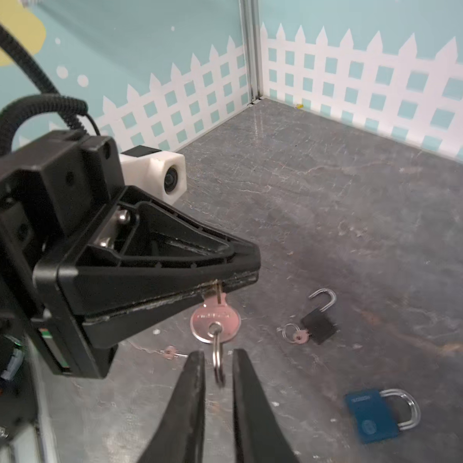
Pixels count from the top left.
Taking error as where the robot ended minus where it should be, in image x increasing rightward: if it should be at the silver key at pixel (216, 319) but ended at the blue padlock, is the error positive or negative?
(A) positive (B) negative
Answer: (A) positive
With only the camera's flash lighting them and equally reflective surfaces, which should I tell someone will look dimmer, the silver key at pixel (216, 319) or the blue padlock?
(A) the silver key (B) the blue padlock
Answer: (B) the blue padlock
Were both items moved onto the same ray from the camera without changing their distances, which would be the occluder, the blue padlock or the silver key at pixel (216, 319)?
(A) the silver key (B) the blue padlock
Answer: (A) the silver key
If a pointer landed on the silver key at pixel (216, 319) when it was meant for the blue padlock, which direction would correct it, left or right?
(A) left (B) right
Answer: (B) right
